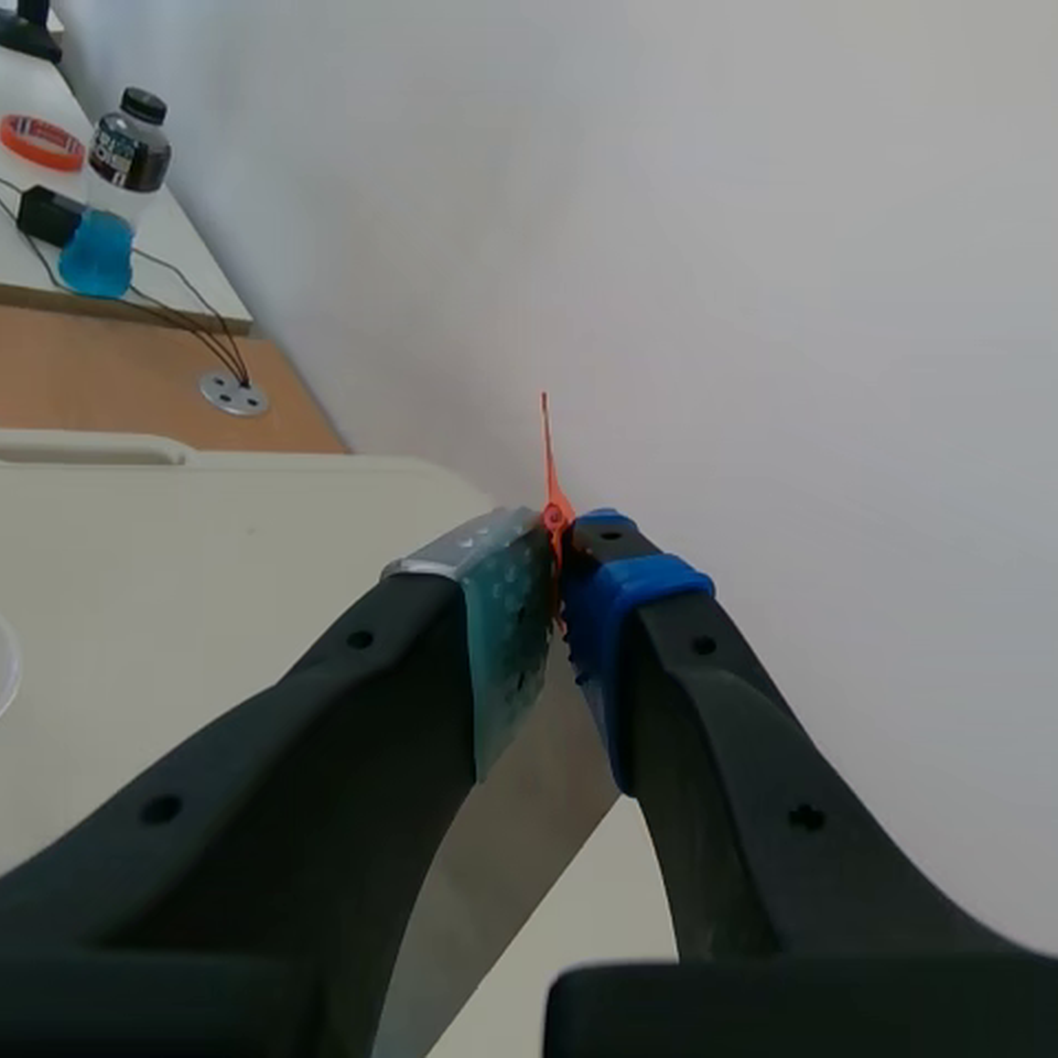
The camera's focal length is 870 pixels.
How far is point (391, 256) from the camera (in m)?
0.925
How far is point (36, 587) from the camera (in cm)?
40.9
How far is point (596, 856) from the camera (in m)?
0.482
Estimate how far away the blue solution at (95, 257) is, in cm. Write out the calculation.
Real size ≈ 9.1 cm
Edge pixels: (94, 296), (98, 210)
Apparent size = √((98 − 94)² + (296 − 210)²) = 86 px
Distance from the camera = focal length × real size ÷ apparent size = 870 × 9.1 ÷ 86 = 92.1 cm
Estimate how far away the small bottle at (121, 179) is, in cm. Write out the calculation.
Real size ≈ 22.7 cm
Edge pixels: (84, 294), (150, 93)
Apparent size = √((150 − 84)² + (294 − 93)²) = 212 px
Distance from the camera = focal length × real size ÷ apparent size = 870 × 22.7 ÷ 212 = 93.2 cm
